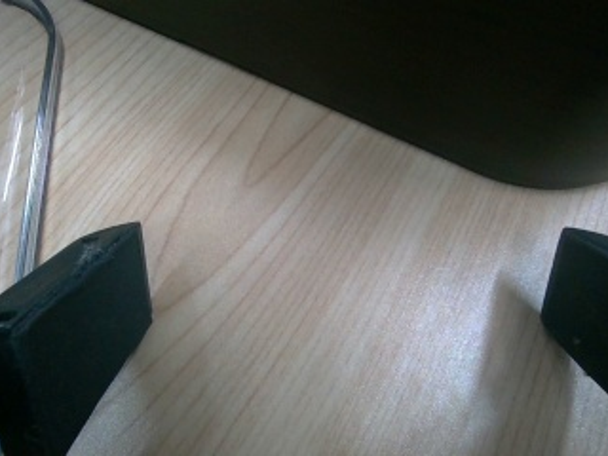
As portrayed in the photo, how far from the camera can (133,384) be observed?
0.089 meters

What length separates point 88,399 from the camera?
67 mm

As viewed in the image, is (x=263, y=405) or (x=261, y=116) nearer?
(x=263, y=405)

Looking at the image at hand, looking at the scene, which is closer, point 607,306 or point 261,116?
point 607,306

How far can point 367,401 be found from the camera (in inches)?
3.45

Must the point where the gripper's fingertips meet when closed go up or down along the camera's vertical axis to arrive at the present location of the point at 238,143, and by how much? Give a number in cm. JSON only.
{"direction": "up", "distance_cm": 3.1}

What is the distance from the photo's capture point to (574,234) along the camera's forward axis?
0.251 feet

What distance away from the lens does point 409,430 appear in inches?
3.35

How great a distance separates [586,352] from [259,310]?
6.6 cm

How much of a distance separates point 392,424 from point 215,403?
37 mm

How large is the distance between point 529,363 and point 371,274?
1.57 inches

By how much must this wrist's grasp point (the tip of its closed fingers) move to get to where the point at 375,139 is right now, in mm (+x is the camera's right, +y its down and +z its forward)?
(9, -32, 3)

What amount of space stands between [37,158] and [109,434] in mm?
76

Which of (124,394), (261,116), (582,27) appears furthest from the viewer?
(261,116)

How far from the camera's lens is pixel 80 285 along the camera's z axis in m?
0.065

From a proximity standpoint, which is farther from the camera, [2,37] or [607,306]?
[2,37]

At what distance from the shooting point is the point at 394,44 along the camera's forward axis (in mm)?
90

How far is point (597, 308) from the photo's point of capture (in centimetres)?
7.2

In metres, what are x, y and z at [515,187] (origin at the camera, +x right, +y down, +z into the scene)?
(0.057, -0.011, 0.109)

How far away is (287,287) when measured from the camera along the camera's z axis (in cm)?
9.8

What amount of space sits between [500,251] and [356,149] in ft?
0.151

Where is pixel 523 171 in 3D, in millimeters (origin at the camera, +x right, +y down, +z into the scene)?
(55, -14, 103)

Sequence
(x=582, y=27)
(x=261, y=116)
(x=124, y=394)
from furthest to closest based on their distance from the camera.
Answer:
(x=261, y=116)
(x=124, y=394)
(x=582, y=27)

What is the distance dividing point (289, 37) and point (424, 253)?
6.4 cm

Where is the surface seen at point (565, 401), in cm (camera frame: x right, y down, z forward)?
(5.6, 3.7, 8.7)

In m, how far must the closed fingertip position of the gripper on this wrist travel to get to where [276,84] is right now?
0.055

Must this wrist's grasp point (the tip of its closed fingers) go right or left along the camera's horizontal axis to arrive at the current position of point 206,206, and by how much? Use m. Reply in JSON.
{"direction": "left", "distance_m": 0.036}
